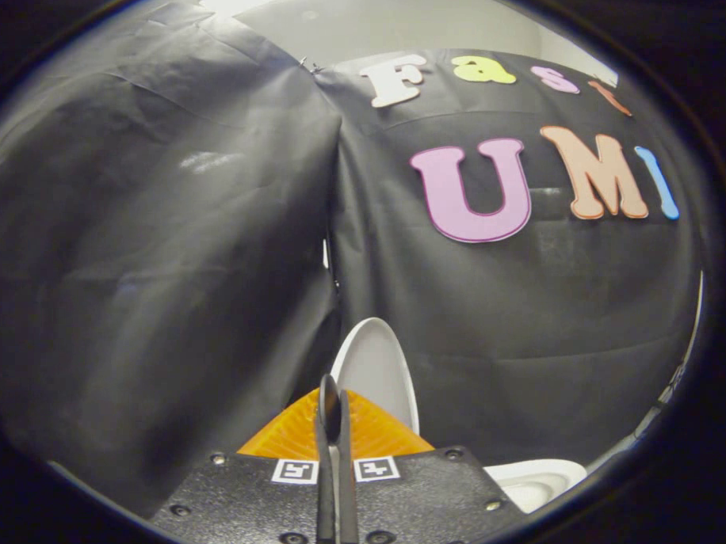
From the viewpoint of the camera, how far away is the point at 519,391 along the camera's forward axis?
1.407 feet

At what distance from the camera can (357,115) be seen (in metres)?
0.790

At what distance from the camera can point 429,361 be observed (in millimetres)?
521

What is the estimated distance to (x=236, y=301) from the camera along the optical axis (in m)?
0.347

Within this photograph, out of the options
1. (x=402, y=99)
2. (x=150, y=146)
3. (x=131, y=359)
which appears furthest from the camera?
(x=402, y=99)

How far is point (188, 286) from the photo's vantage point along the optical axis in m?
0.289

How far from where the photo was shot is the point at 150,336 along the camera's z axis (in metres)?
0.222

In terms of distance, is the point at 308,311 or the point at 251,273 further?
the point at 308,311

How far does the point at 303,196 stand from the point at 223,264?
0.275 meters

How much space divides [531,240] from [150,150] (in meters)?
0.830

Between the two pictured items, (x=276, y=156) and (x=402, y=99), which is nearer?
(x=276, y=156)

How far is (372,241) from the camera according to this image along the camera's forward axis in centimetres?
63.2

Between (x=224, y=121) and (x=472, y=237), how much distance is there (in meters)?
0.687

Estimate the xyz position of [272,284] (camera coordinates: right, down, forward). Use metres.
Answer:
(-0.154, 0.025, 0.416)

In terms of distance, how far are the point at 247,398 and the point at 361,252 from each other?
1.373 feet

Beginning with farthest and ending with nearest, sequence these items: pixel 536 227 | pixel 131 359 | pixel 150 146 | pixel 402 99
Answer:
pixel 402 99 > pixel 536 227 > pixel 150 146 > pixel 131 359

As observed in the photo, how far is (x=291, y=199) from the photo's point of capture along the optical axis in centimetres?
50.4

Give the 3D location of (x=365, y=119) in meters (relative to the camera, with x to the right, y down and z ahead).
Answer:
(0.025, -0.633, 0.770)

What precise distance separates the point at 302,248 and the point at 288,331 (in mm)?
197

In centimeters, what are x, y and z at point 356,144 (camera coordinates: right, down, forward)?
(-1.3, -48.5, 74.8)

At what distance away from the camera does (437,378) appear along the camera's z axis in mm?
506

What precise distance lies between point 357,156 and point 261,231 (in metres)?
0.486

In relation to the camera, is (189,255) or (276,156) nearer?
(189,255)
